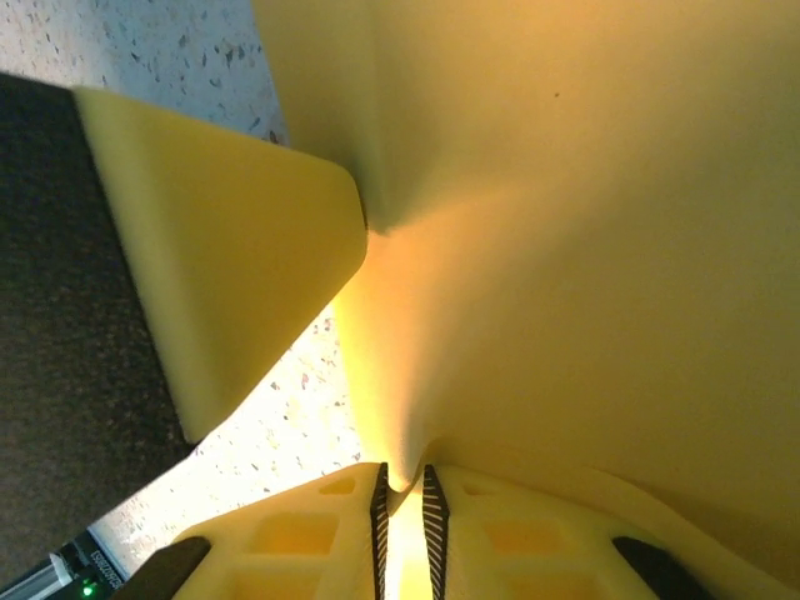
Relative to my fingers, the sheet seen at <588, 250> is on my right.
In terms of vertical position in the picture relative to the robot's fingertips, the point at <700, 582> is further down.
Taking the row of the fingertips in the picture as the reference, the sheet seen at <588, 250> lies above it.
